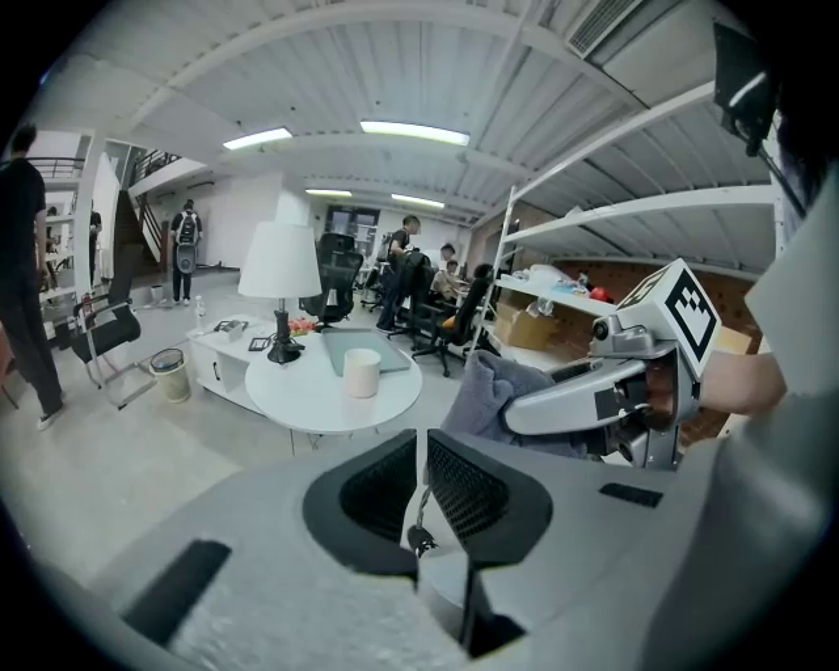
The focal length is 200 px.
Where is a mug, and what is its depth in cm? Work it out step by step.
Position in the image: (363, 372)
Endpoints: (344, 371), (379, 374)
Span in the image = √((379 − 344)² + (374 − 371)²) = 35 px
Real span ≈ 7.9 cm
Depth = focal length × real span ÷ span in the image = 200 × 7.9 ÷ 35 = 45.1 cm
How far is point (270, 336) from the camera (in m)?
1.023
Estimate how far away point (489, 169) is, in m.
2.514
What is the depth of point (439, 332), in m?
1.936
